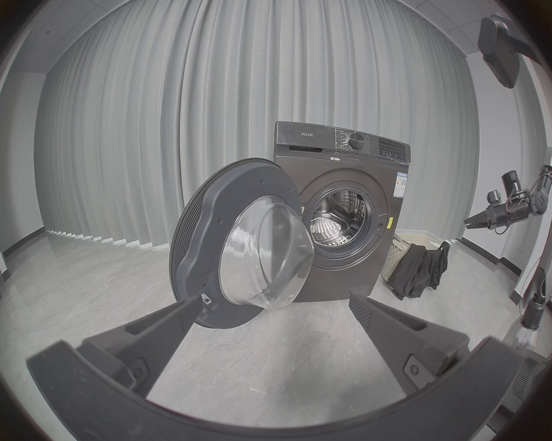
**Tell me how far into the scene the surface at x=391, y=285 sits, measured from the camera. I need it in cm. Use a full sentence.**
The surface at x=391, y=285 has a depth from the camera of 78.6 cm.

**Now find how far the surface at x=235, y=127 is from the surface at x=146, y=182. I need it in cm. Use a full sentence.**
Between the surface at x=146, y=182 and the surface at x=235, y=127, the distance is 81.7 cm.

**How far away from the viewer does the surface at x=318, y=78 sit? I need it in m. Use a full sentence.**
In this image, the depth of the surface at x=318, y=78 is roughly 0.828 m.

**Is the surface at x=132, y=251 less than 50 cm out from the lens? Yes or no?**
no

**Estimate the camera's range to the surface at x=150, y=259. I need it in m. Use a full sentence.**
The z-distance from the camera to the surface at x=150, y=259 is 1.020 m.

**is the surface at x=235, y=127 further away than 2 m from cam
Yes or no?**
no

